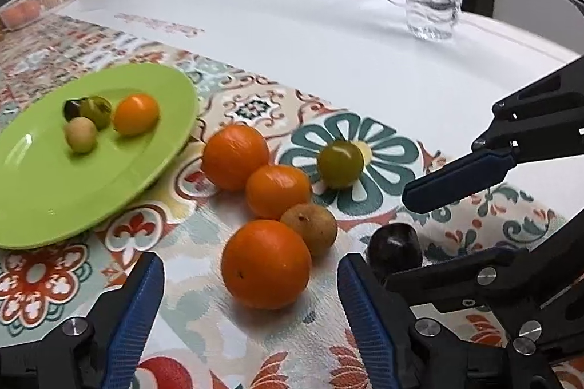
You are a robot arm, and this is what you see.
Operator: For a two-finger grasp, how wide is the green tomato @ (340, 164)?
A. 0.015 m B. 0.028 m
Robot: B. 0.028 m
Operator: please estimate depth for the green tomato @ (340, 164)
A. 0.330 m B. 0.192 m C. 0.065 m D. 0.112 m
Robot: B. 0.192 m
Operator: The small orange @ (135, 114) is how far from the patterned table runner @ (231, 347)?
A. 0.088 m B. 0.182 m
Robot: B. 0.182 m
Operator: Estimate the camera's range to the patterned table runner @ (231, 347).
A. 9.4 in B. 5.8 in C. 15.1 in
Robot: B. 5.8 in
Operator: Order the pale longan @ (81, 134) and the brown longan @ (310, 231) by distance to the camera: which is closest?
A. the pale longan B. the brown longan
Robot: B. the brown longan
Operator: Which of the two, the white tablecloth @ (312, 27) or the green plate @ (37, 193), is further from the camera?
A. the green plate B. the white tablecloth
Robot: B. the white tablecloth
